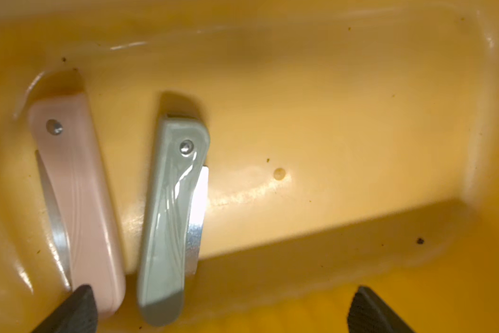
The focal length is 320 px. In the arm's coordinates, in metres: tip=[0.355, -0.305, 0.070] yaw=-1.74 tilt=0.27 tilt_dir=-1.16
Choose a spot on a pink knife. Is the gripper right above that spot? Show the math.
Pink knife: at (77, 197)
Where the gripper would land: (194, 215)
Offset right in the picture ≈ -0.046 m
Offset up in the picture ≈ 0.014 m
Picture right, in the arm's axes = (cos(yaw), sin(yaw)) = (cos(-1.74), sin(-1.74)) = (-0.168, -0.986)
Picture up, in the arm's axes = (-sin(yaw), cos(yaw)) = (0.986, -0.168)
Move = offset right × picture right + offset up × picture up = -0.046 × (-0.168, -0.986) + 0.014 × (0.986, -0.168) = (0.022, 0.043) m
New position = tip + move = (0.355, -0.305) + (0.022, 0.043) = (0.377, -0.262) m
Distance to move = √(0.022² + 0.043²) = 0.048 m
Lined up (within 0.02 m)? 0.048 ≥ 0.02, so no
